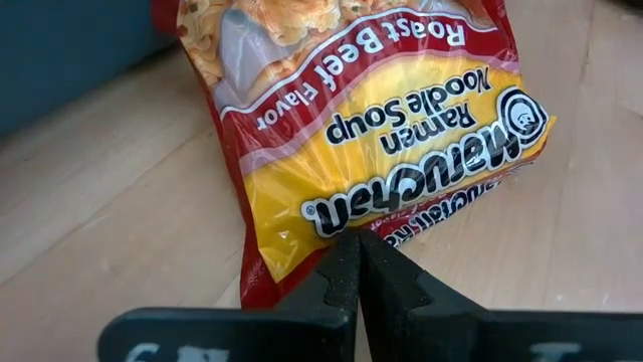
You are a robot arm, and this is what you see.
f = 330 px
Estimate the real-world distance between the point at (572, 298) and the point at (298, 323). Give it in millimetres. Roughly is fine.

approx. 101 mm

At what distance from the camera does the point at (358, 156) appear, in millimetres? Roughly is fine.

approx. 97 mm

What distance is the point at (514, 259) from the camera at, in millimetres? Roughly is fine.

approx. 100 mm

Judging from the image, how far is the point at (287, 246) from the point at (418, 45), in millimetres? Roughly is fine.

approx. 76 mm

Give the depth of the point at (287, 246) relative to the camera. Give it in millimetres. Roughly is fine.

approx. 93 mm

